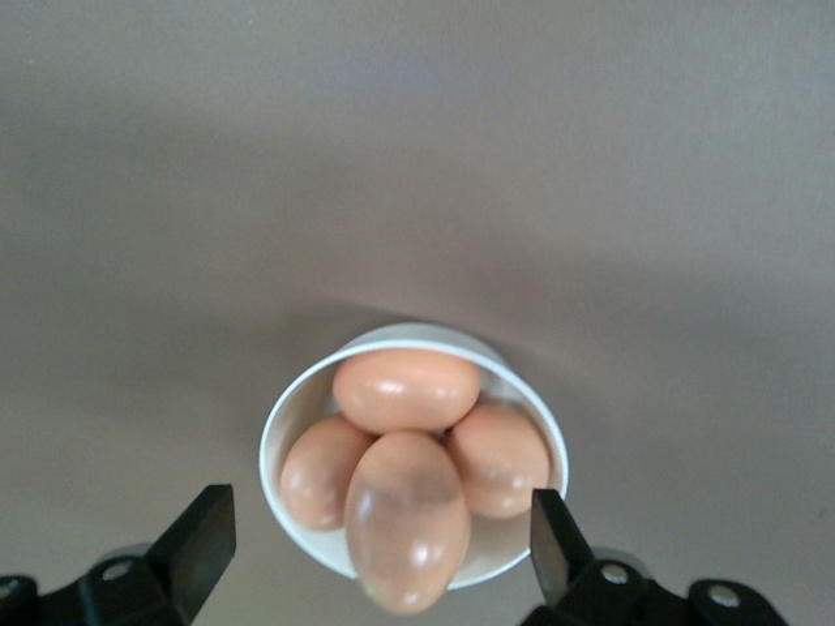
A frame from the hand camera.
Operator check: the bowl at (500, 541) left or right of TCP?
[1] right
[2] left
[1] right

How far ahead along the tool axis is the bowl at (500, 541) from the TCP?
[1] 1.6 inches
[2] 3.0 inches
[1] 1.6 inches

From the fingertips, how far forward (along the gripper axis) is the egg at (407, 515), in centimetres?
1.0 centimetres

